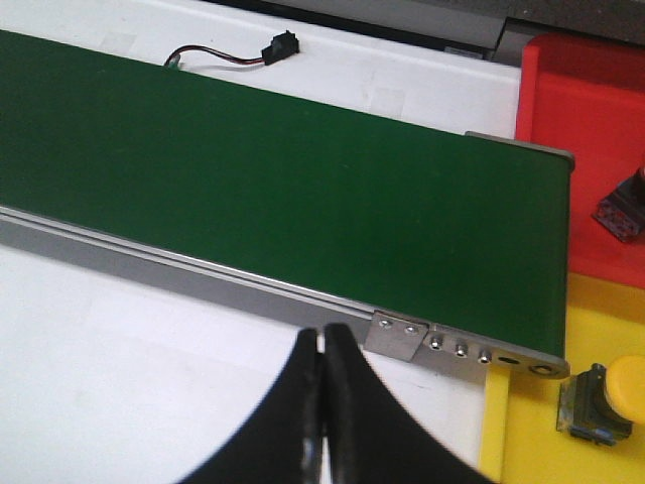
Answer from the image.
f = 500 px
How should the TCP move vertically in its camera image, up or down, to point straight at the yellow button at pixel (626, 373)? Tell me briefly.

Down.

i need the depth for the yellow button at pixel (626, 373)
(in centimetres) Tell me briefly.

27.1 cm from the camera.

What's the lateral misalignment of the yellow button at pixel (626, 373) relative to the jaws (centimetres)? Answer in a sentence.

It comes to 16.2 cm right.

